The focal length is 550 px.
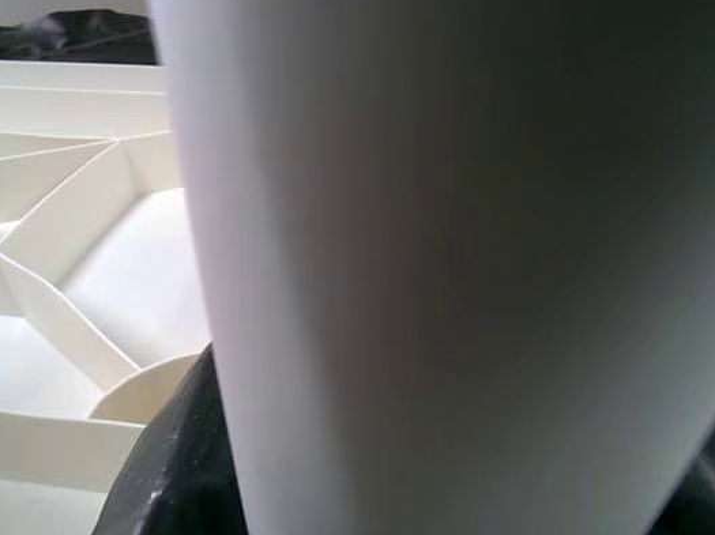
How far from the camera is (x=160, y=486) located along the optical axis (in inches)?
2.29

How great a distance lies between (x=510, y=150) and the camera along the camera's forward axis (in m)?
0.041

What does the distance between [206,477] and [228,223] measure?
29 millimetres

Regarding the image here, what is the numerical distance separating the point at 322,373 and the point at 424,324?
1.1 cm

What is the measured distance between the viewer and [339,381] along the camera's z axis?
0.052 m

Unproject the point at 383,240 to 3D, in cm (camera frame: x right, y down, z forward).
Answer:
(0.2, -0.2, 4.4)

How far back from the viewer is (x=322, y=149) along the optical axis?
0.043 m

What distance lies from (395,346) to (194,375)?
35mm

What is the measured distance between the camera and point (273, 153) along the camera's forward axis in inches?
1.76

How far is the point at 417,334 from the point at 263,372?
0.057 ft

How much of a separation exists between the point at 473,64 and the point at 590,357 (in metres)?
0.028

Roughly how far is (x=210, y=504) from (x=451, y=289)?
37 mm

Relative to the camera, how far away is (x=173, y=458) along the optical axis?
6.1 centimetres

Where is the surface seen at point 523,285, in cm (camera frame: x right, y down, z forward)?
(1.4, 0.1, 4.6)

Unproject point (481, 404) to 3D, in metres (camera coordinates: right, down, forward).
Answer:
(0.012, 0.013, 0.052)

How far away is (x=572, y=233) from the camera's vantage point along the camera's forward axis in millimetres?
44

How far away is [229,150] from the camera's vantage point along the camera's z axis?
47 mm

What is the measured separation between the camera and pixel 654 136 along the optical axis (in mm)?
41
